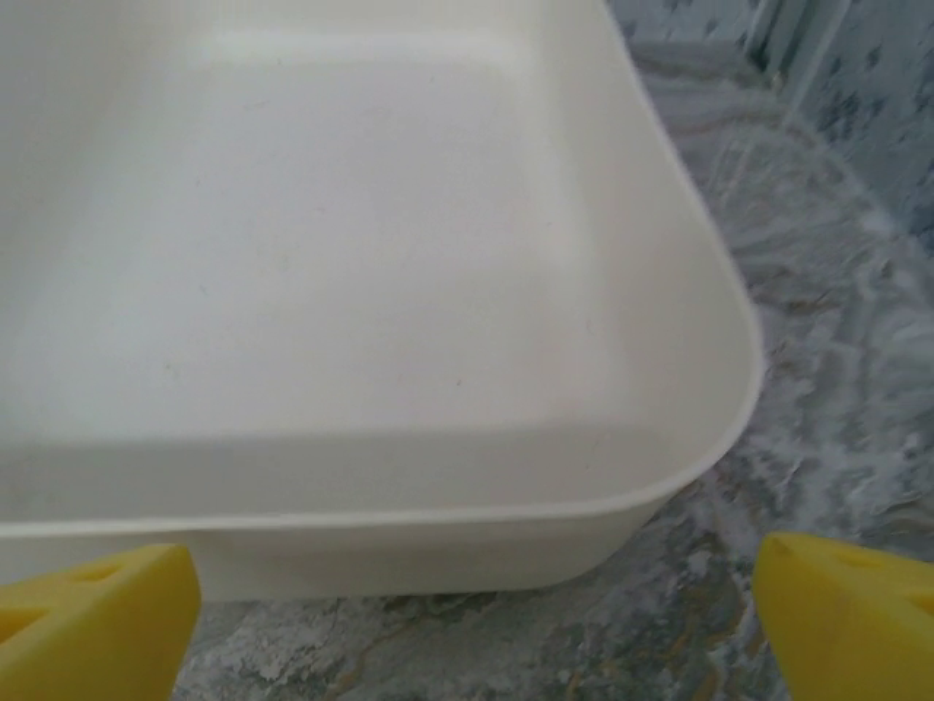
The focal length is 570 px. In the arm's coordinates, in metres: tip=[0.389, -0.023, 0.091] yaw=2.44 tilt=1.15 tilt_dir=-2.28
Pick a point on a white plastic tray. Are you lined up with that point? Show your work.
White plastic tray: pixel (374, 307)
Spot straight below the gripper: (469, 670)
Gap right in the picture ≈ -0.037 m
Gap up in the picture ≈ 0.129 m
Picture right, in the arm's axes = (cos(yaw), sin(yaw)) = (cos(2.44), sin(2.44)) = (-0.764, 0.645)
Picture up, in the arm's axes = (-sin(yaw), cos(yaw)) = (-0.645, -0.764)
Move = gap right × picture right + gap up × picture up = -0.037 × (-0.764, 0.645) + 0.129 × (-0.645, -0.764) = (-0.055, -0.122) m
Target = tip + move = (0.389, -0.023) + (-0.055, -0.122) = (0.334, -0.145) m
Length of the move = √((-0.055)² + (-0.122)²) = 0.134 m
Lined up (within 0.02 m)? 0.134 ≥ 0.02, so no
